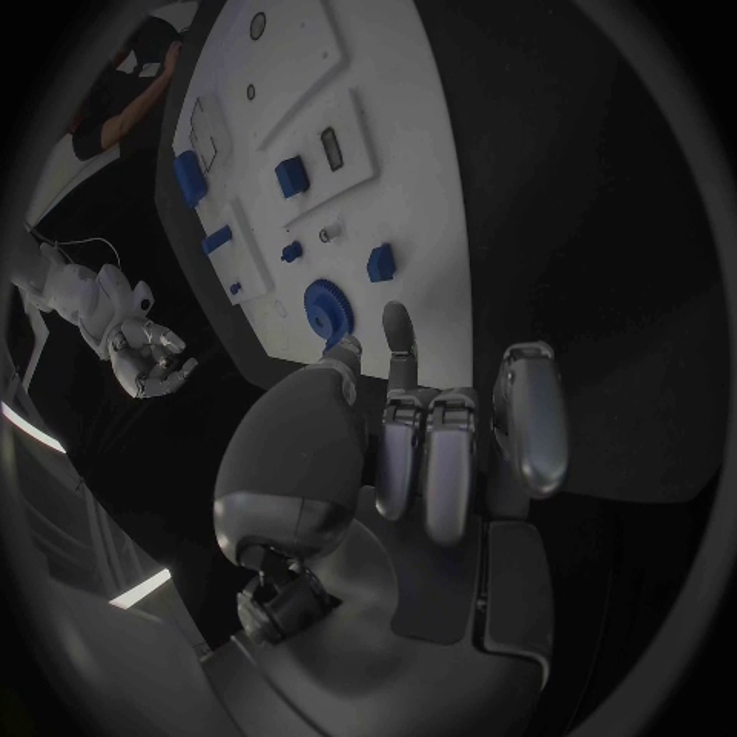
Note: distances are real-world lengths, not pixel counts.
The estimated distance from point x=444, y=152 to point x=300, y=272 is 6.9 inches.
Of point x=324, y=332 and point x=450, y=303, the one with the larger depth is point x=324, y=332.
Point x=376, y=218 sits 5.5 inches from the camera.
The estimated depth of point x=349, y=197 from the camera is 5.5 inches.
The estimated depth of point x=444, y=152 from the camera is 3.6 inches.
